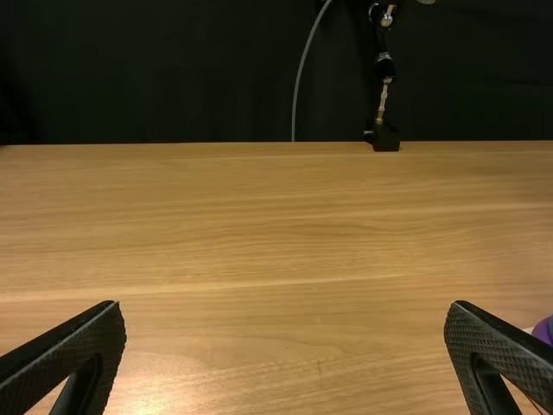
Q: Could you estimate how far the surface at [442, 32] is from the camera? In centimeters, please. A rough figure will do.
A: 63 centimeters or so.
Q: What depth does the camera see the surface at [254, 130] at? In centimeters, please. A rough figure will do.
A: I'd estimate 66 centimeters.
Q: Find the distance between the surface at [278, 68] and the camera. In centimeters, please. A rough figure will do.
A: Depth: 61 centimeters.
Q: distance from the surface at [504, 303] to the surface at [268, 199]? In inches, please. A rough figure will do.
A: About 11 inches, straight-line.
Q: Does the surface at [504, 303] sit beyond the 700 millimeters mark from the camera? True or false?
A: false
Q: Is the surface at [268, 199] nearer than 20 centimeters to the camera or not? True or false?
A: false
